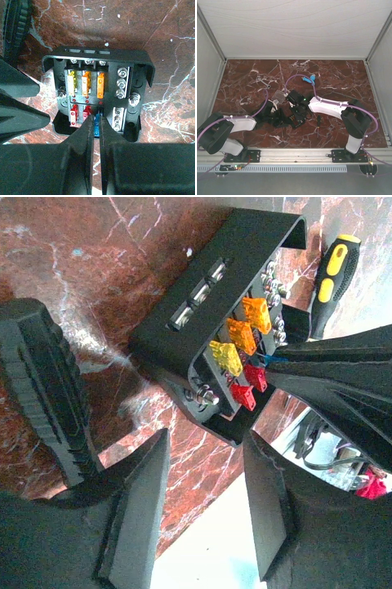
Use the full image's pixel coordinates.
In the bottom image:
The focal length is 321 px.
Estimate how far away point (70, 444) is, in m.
0.105
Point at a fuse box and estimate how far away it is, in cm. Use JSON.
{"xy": [227, 336], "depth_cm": 13.6}
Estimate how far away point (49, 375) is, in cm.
8.8
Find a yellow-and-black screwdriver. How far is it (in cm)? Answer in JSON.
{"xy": [333, 279], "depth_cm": 24.5}
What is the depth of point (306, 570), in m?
0.062
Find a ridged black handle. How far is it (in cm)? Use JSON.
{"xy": [43, 393], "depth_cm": 8.9}
